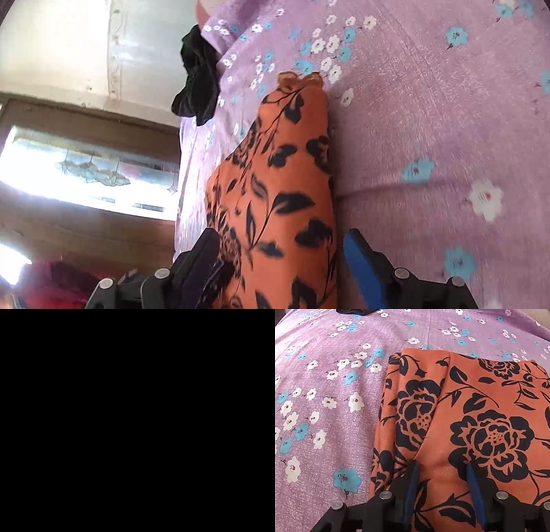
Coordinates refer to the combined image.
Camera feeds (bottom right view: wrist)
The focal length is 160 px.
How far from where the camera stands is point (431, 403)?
15.4 centimetres

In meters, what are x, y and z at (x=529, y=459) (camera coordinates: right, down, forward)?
(0.109, 0.037, 0.121)

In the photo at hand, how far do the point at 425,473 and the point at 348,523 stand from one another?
70mm

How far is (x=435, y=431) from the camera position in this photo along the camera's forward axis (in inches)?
5.45

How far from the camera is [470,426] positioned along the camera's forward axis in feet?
0.46

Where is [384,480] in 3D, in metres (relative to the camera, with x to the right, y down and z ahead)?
(-0.022, 0.045, 0.117)

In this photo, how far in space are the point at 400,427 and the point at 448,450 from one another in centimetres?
4.4

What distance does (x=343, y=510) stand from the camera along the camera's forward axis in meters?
0.07

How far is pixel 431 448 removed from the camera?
0.13m

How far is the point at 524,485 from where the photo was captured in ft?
0.35

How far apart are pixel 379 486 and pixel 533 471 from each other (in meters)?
0.14

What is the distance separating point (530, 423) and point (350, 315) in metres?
0.46

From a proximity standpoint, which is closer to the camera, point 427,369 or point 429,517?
point 429,517

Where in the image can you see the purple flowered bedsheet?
(309,390)

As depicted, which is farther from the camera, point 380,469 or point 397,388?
point 397,388

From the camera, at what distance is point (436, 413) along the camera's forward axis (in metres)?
0.15

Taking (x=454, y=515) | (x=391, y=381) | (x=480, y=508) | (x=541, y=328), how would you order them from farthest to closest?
1. (x=541, y=328)
2. (x=391, y=381)
3. (x=454, y=515)
4. (x=480, y=508)

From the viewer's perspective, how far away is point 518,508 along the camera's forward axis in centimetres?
5.8

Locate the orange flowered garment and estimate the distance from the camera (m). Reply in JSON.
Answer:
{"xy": [483, 443], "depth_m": 0.132}
